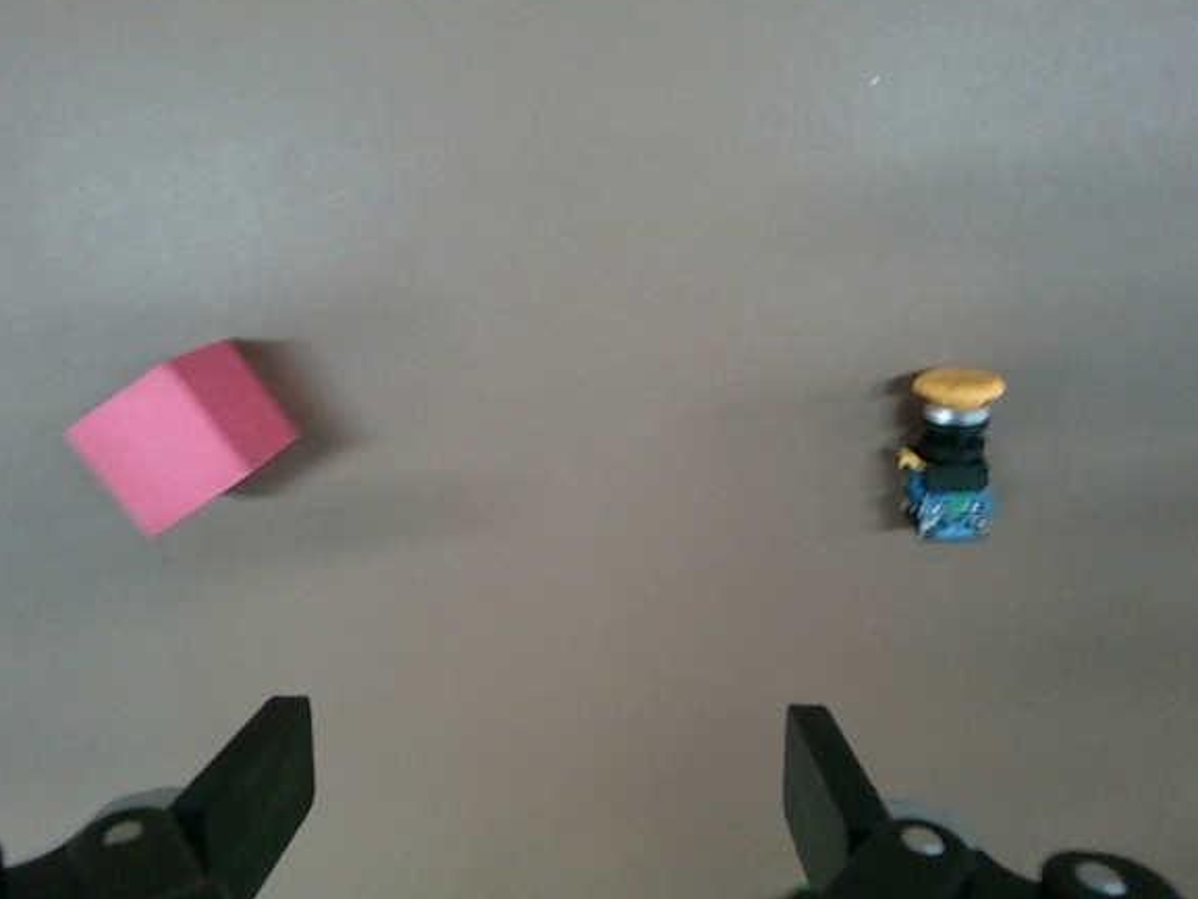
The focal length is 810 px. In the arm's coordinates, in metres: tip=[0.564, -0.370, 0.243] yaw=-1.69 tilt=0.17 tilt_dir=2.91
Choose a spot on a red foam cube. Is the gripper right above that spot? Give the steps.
Red foam cube: pixel (200, 424)
Where the gripper would land: (588, 442)
Error right in the picture ≈ -0.163 m
Error up in the picture ≈ 0.027 m
Picture right, in the arm's axes = (cos(yaw), sin(yaw)) = (cos(-1.69), sin(-1.69)) = (-0.119, -0.993)
Picture up, in the arm's axes = (-sin(yaw), cos(yaw)) = (0.993, -0.119)
Move = error right × picture right + error up × picture up = -0.163 × (-0.119, -0.993) + 0.027 × (0.993, -0.119) = (0.046, 0.159) m
Target = tip + move = (0.564, -0.370) + (0.046, 0.159) = (0.610, -0.211) m
Distance to move = √(0.046² + 0.159²) = 0.166 m
Lined up (within 0.02 m)? 0.166 ≥ 0.02, so no
